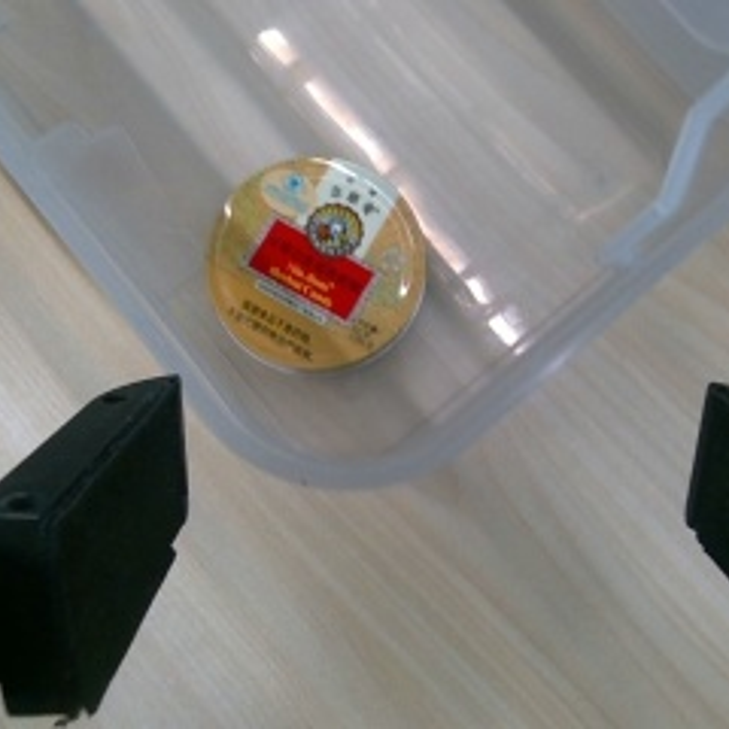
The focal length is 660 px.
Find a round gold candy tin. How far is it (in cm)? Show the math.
Location: (317, 253)
Edges: (211, 264), (423, 264)
Apparent size = 423 - 211 = 212 px
True size: about 6.5 cm
Distance from the camera = focal length * true size / apparent size = 660 * 6.5 / 212 = 20.2 cm
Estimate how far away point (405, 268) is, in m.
0.204
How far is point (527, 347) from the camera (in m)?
0.236
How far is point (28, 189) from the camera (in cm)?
23.5
